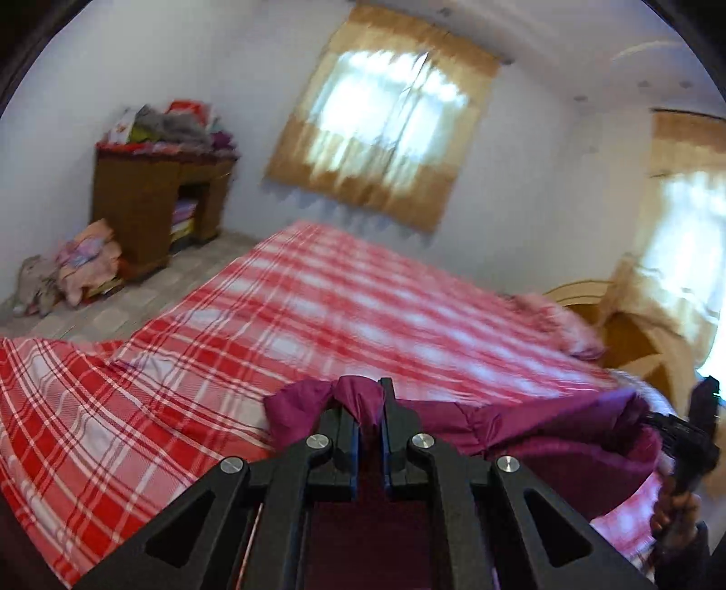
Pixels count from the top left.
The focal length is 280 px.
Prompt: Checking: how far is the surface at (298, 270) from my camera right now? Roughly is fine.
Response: 78 cm

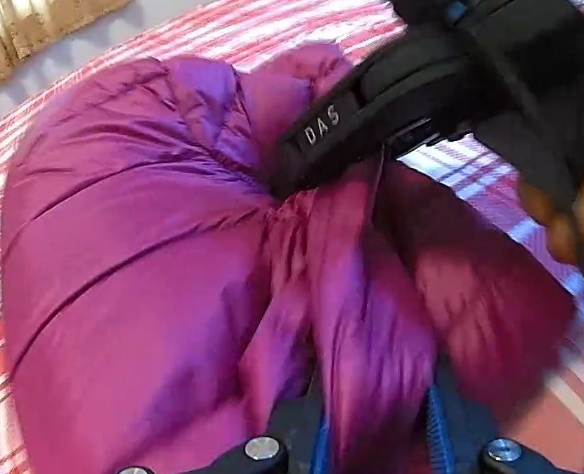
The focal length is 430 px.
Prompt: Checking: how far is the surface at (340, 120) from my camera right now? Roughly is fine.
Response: 14 cm

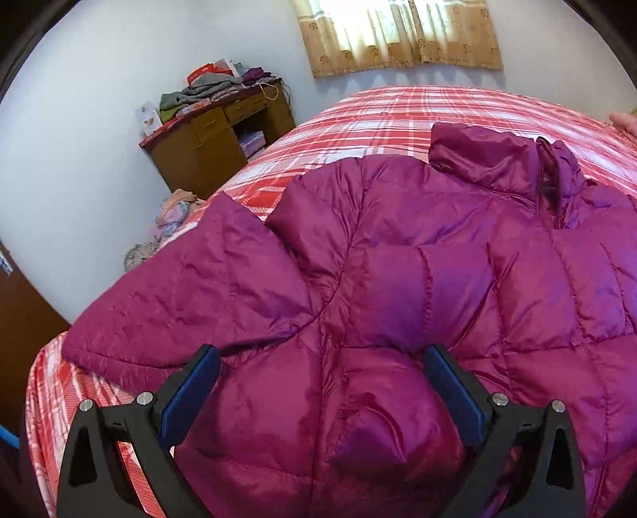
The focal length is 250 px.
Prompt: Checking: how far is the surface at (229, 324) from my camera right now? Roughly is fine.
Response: 13 cm

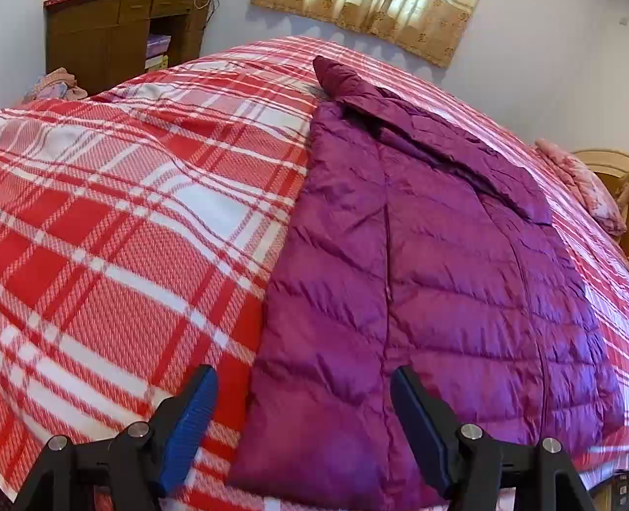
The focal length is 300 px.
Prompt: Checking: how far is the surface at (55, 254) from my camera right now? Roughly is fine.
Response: 12 cm

